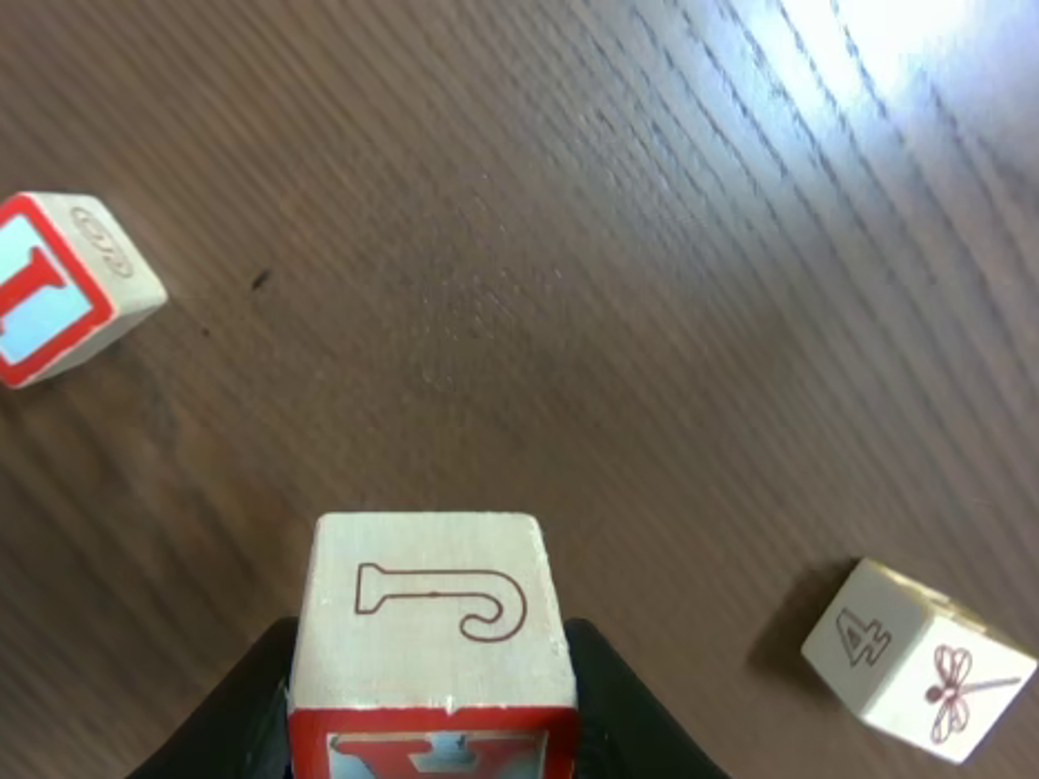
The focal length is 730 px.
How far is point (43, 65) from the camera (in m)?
0.162
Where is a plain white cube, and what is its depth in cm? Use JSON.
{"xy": [919, 666], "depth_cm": 16.1}
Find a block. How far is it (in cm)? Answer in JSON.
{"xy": [434, 715], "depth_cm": 7.1}
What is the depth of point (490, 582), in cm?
8.5
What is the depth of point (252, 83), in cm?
16.2
